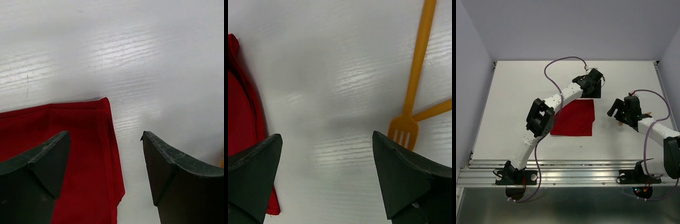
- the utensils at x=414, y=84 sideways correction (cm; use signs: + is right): +7.2
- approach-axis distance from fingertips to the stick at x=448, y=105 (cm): 1.4
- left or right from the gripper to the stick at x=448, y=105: right
